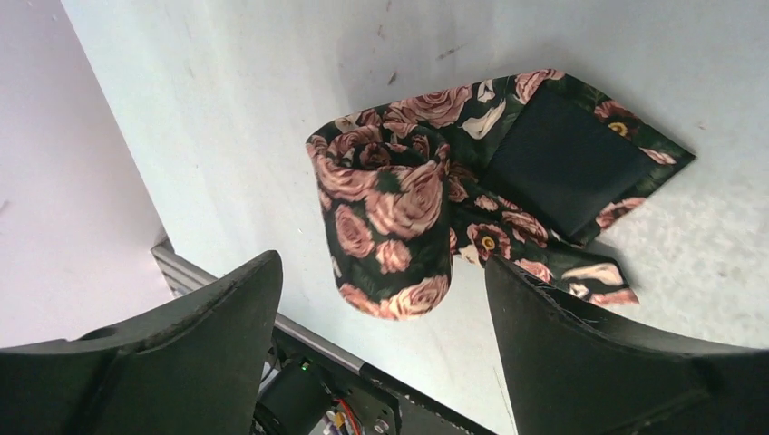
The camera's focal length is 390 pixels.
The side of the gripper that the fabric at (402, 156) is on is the right.
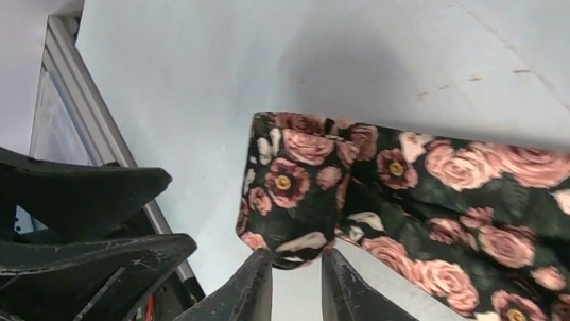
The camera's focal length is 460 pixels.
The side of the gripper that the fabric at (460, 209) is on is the right.
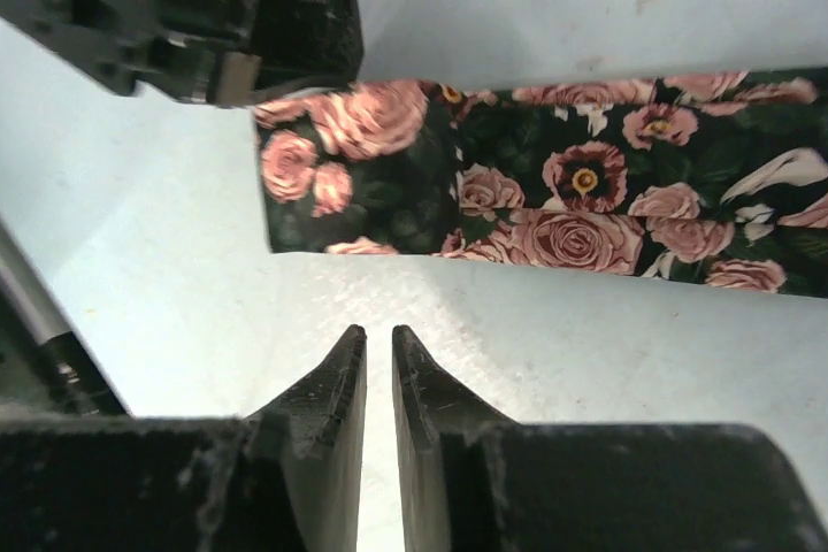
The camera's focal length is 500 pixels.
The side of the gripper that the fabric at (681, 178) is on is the right.
